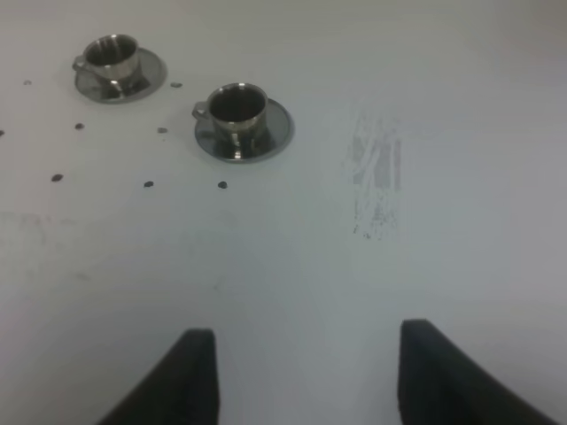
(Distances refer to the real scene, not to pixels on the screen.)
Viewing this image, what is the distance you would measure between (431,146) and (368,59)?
15.3 cm

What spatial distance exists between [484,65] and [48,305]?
1.620ft

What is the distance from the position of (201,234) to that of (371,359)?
6.90 inches

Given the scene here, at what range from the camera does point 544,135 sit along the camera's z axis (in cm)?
51.5

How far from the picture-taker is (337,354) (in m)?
0.379

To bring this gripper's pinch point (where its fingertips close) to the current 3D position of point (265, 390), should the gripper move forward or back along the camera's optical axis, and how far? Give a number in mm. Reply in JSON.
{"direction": "forward", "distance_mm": 245}

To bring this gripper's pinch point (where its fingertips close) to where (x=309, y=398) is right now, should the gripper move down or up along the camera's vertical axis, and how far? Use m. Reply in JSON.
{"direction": "down", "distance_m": 0.093}

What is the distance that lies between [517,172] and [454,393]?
44.1cm

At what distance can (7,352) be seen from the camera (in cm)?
39.0

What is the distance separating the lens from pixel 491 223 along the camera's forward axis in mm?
448

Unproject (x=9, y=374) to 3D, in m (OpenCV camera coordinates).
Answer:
(-0.192, 0.112, 0.379)

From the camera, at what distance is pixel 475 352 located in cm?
37.6

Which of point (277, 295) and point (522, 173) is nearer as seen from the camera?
point (277, 295)

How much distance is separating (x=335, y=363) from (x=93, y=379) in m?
0.167

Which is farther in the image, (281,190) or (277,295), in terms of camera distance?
(281,190)

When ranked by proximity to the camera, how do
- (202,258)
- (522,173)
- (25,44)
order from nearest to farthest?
1. (202,258)
2. (522,173)
3. (25,44)

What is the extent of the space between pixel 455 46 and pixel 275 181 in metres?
0.289

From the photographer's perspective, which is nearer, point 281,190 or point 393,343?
point 393,343

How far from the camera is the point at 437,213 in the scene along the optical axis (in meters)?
0.458

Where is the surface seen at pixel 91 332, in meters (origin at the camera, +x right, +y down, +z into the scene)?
(-0.142, 0.087, 0.399)

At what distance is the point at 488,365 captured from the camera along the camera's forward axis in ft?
1.213

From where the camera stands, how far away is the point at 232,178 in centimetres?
49.8

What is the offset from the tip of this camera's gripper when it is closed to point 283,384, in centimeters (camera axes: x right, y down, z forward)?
(-0.4, 8.6, 24.7)

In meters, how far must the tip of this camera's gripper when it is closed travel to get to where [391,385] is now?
0.266

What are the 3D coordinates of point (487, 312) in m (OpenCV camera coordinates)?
(0.147, 0.072, 0.396)

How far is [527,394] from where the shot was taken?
0.356 meters

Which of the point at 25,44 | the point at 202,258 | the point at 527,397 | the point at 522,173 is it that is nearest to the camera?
the point at 527,397
